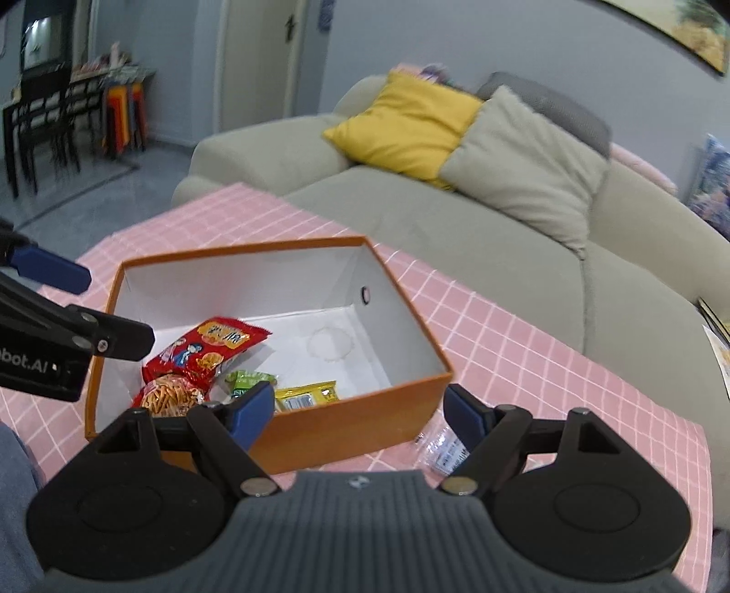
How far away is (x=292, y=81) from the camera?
7.758 feet

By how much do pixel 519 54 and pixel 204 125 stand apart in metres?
1.969

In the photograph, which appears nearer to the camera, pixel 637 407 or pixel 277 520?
pixel 277 520

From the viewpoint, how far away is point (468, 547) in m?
0.040

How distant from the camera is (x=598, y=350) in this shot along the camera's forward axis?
0.510 m

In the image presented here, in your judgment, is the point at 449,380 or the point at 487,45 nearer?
the point at 449,380

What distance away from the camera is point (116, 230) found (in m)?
1.228

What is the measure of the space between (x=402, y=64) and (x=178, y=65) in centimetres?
157.3

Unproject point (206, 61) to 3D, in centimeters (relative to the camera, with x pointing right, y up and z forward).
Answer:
(-99.8, 159.6, 161.3)

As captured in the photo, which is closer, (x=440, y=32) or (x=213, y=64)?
(x=440, y=32)

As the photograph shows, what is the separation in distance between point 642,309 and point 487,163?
1.795ft

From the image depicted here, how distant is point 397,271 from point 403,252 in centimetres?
6.7

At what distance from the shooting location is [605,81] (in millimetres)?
785

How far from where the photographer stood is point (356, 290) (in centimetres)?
44.7

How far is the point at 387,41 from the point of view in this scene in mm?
1108

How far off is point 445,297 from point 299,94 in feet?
8.872

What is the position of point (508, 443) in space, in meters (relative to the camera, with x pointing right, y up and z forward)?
(0.035, -0.032, 0.071)

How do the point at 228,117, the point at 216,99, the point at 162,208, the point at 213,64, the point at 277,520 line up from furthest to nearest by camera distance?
the point at 228,117 > the point at 216,99 > the point at 213,64 > the point at 162,208 > the point at 277,520

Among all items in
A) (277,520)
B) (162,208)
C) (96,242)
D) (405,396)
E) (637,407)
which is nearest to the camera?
(277,520)

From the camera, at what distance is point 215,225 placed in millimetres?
583

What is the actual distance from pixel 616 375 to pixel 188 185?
3.408 ft

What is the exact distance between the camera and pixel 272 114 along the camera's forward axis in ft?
8.016

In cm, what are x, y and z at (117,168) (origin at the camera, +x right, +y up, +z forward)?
(-164.8, 95.5, 174.3)
